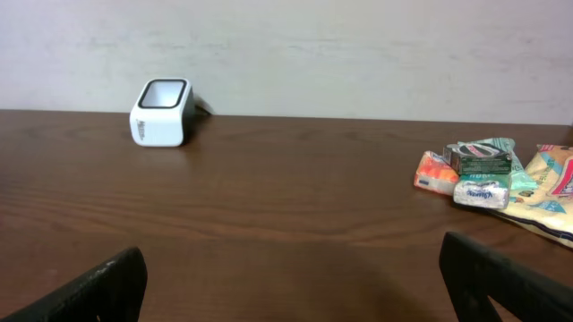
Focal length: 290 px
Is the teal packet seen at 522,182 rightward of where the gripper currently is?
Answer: Yes.
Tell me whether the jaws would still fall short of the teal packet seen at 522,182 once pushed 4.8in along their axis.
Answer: Yes.
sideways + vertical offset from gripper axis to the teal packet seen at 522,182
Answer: Right by 12.0in, then down by 4.2in.
